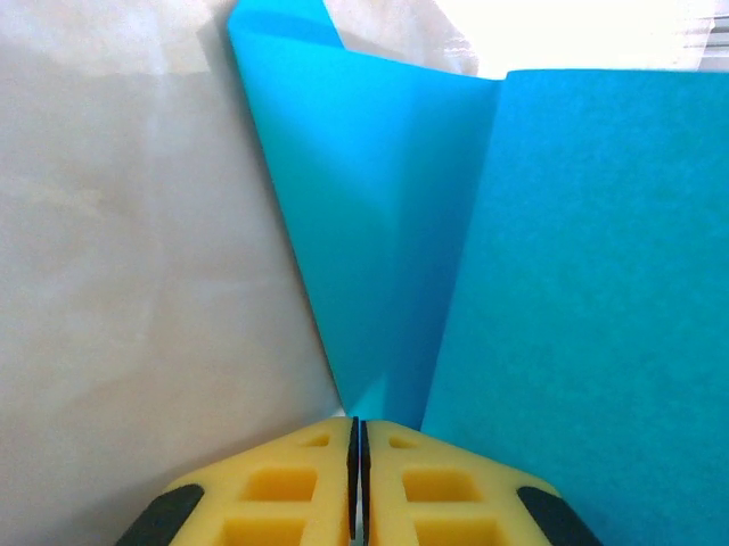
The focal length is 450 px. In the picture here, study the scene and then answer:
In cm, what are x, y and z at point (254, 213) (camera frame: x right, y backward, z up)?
(-1.6, -6.9, 1.0)

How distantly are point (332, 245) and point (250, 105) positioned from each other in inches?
1.09

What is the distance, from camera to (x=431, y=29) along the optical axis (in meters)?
0.092

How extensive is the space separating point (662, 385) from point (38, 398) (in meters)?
0.074

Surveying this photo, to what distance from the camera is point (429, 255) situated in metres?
0.100

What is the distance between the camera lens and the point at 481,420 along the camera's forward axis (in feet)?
0.261

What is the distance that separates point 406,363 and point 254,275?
4.7 cm

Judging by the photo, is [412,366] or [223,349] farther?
[412,366]

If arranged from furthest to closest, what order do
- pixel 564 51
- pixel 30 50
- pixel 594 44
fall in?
pixel 594 44 → pixel 564 51 → pixel 30 50

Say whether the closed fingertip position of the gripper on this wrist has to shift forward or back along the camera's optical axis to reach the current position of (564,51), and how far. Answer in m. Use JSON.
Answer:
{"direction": "forward", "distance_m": 0.065}

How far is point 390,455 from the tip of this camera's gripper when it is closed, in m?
0.021

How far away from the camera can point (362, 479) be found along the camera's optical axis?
85 millimetres

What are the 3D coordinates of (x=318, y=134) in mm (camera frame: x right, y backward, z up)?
(-6, -71, 23)

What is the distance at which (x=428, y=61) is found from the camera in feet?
0.310

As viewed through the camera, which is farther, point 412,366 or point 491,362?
point 412,366

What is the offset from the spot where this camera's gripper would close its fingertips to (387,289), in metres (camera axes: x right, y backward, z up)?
(0.006, 0.000, 0.032)

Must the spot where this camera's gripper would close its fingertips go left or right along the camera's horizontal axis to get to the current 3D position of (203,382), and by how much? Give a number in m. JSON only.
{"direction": "left", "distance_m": 0.025}

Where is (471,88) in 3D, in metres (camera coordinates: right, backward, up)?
(0.023, -0.089, 0.038)

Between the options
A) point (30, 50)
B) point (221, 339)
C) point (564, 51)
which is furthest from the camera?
point (564, 51)

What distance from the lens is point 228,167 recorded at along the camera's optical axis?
2.48 inches

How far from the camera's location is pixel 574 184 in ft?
0.203

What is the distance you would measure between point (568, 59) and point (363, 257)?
134 mm

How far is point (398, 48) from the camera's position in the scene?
0.085 m

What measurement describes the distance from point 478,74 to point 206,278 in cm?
8.8

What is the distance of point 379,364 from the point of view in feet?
0.325

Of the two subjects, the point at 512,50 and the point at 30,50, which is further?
the point at 512,50

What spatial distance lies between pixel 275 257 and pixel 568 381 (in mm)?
49
